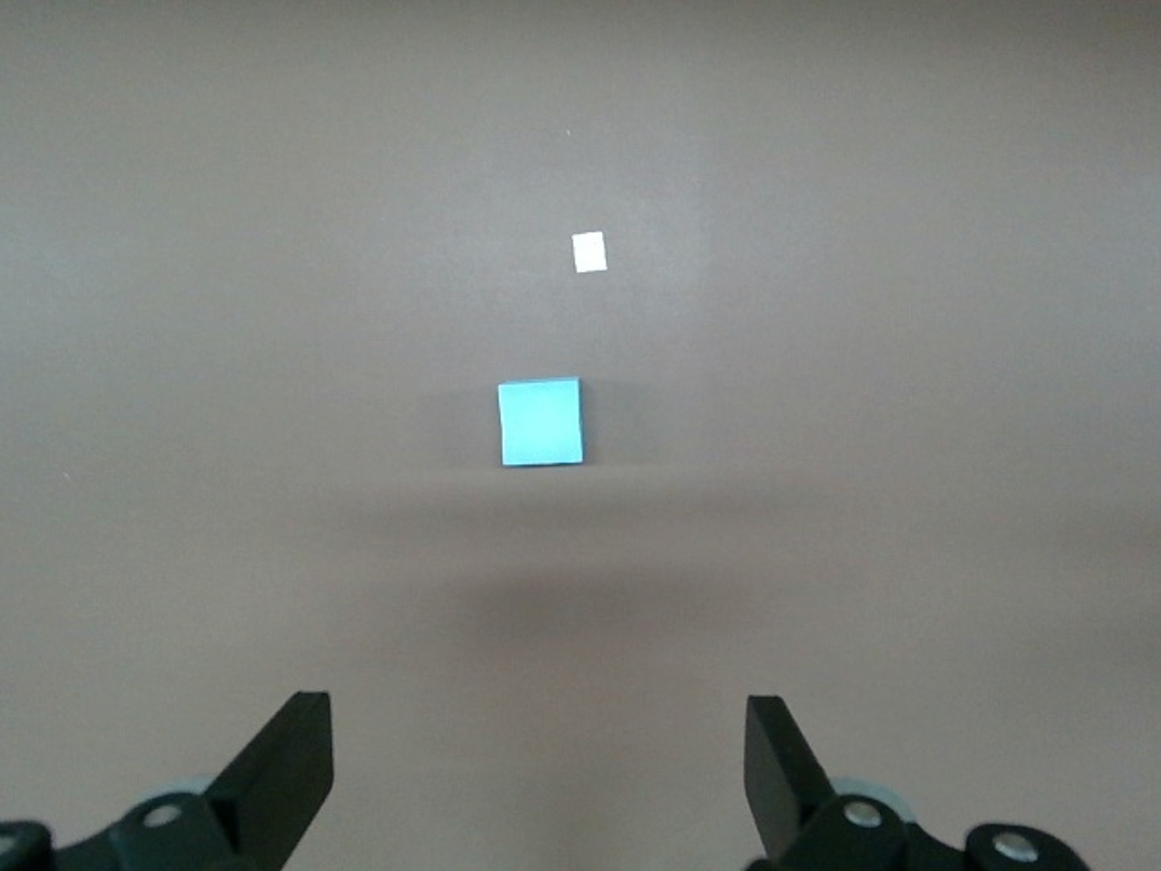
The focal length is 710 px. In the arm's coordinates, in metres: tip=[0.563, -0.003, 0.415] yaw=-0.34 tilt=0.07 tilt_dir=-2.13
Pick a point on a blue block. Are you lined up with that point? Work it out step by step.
Blue block: pixel (537, 409)
Going straight down, the gripper lands at: (580, 448)
Gap right in the image ≈ -0.032 m
Gap up in the image ≈ 0.030 m
Image right, in the arm's axes = (cos(yaw), sin(yaw)) = (cos(-0.34), sin(-0.34)) = (0.943, -0.333)
Image up, in the arm's axes = (-sin(yaw), cos(yaw)) = (0.333, 0.943)
Move = gap right × image right + gap up × image up = -0.032 × (0.943, -0.333) + 0.030 × (0.333, 0.943) = (-0.020, 0.039) m
Goal = tip + move = (0.563, -0.003) + (-0.020, 0.039) = (0.543, 0.036) m
Length of the move = √((-0.020)² + 0.039²) = 0.044 m
Lined up (within 0.02 m)? 0.044 ≥ 0.02, so no
